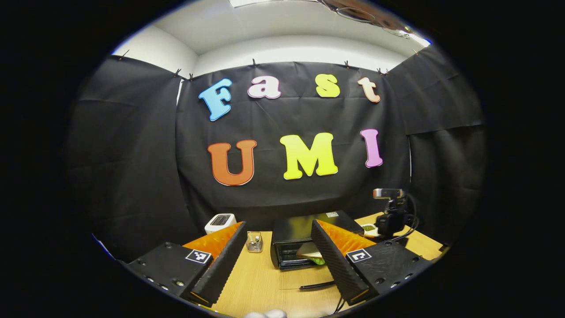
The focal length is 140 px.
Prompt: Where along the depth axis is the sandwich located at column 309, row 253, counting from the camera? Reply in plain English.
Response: Estimated at 39.2 cm.

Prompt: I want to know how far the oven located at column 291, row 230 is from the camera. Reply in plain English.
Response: Around 43.6 cm.

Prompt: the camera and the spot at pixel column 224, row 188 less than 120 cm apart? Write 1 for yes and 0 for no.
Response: 1

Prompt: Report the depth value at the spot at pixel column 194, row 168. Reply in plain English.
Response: Close to 74.8 cm.

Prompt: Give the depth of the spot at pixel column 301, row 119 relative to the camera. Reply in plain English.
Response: Looks like 78.3 cm.

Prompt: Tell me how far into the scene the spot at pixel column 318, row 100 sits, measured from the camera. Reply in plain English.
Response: Approximately 78.3 cm.

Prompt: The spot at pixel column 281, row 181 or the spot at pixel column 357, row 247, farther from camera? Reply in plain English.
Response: The spot at pixel column 281, row 181 lies farther out.

